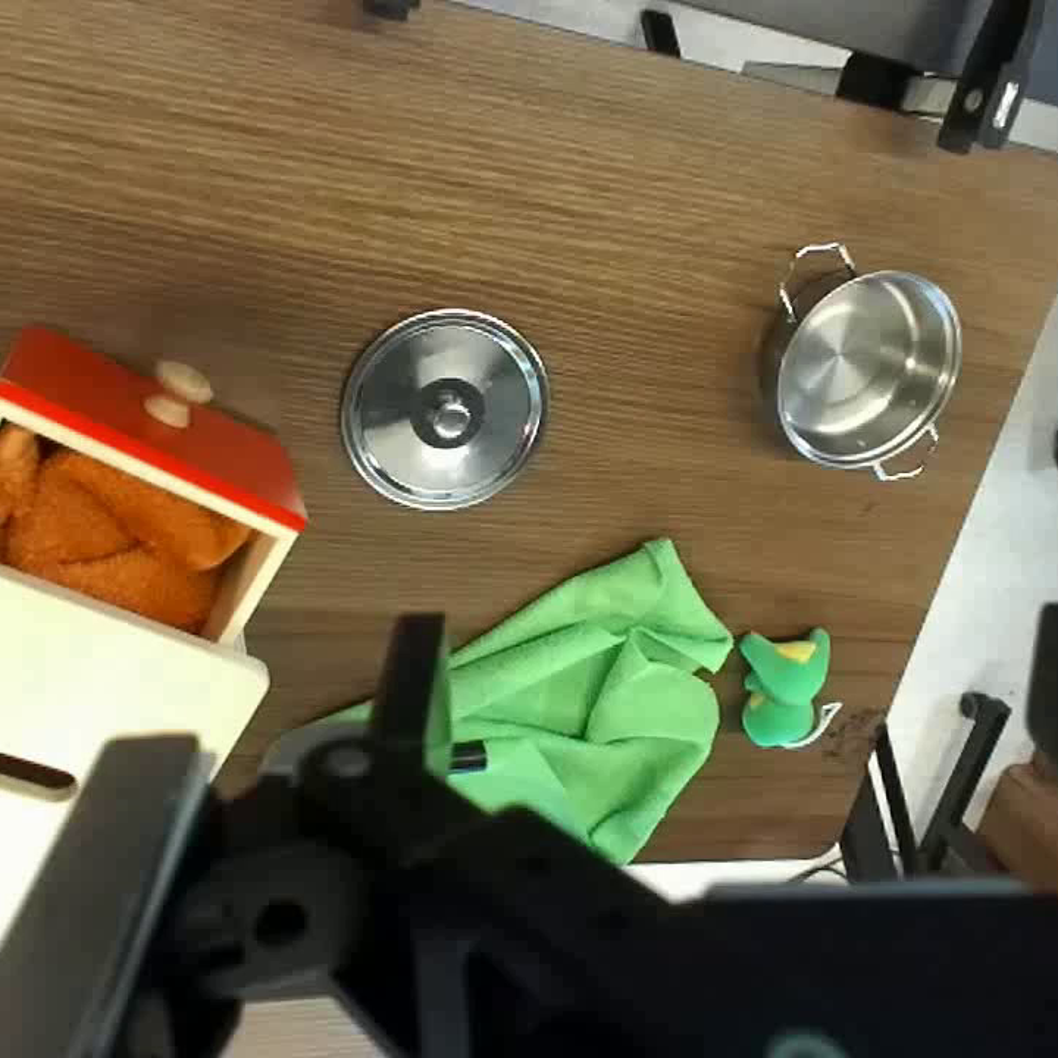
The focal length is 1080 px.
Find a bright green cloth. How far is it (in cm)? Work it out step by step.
Position in the image: (594, 691)
Edge pixels: (481, 635), (716, 732)
Span in pixels = √((716 - 481)² + (732 - 635)²) = 254 px
True span ≈ 14.3 cm
Depth = focal length · true span / span in pixels = 1080 · 14.3 / 254 = 60.8 cm
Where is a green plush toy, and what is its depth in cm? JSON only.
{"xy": [785, 686], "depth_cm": 63.6}
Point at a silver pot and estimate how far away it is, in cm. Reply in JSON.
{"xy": [869, 366], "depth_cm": 55.9}
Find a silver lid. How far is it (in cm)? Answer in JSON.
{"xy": [447, 410], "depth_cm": 50.4}
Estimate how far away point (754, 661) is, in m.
0.630
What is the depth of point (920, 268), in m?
0.551
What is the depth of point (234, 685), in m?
0.424
